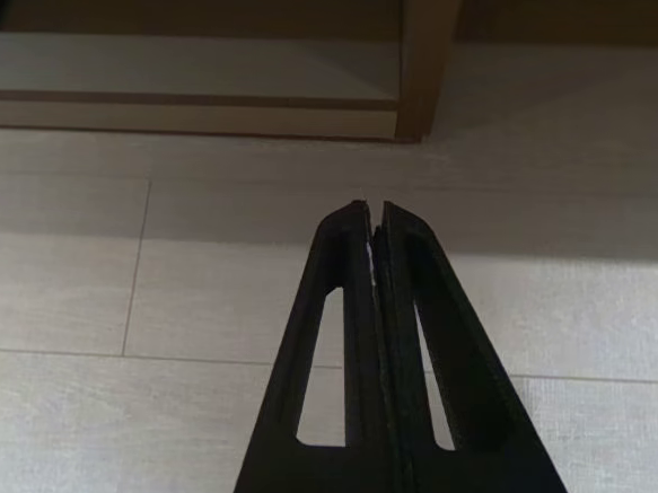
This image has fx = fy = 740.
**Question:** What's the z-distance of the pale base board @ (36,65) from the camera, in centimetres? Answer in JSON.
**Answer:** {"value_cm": 75.2}

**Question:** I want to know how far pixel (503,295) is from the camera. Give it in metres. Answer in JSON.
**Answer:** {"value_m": 0.731}

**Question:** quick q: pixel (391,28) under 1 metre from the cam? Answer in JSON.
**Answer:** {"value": true}

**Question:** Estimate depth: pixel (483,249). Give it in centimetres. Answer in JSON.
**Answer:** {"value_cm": 74.9}

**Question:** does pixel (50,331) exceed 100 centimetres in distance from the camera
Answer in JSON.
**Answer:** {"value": false}

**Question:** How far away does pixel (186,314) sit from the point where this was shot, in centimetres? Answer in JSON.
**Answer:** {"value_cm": 72.3}

